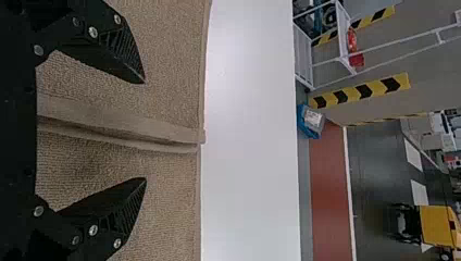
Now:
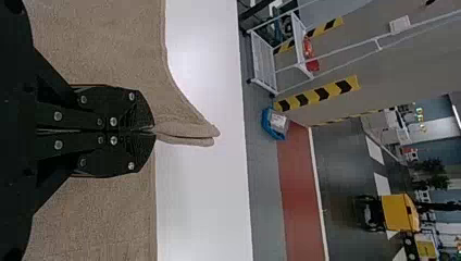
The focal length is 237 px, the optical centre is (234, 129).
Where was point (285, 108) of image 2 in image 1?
[321, 104]
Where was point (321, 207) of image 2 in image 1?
[352, 211]
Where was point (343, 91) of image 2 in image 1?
[389, 90]
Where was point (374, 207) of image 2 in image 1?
[411, 217]
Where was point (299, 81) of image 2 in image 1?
[339, 76]
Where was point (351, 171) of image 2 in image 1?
[386, 176]
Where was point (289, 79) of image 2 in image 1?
[328, 74]
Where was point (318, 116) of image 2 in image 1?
[356, 116]
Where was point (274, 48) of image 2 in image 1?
[313, 40]
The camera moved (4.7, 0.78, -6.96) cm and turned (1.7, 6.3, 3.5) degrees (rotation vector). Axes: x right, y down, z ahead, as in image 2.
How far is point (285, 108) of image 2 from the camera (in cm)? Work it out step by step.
In image 1: (321, 104)
Lens distortion: small
Corrected for the turn = (321, 104) rotated by (-1.7, -6.3, -3.5) degrees = (291, 107)
Parallax in x = 291 - 285 = 6 px, too small to triangulate
Estimated depth ≈ 235.9 cm
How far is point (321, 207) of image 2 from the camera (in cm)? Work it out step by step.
In image 1: (352, 211)
Lens distortion: small
Corrected for the turn = (352, 211) rotated by (-1.7, -6.3, -3.5) degrees = (327, 208)
Parallax in x = 327 - 321 = 6 px, too small to triangulate
Estimated depth ≈ 284.7 cm
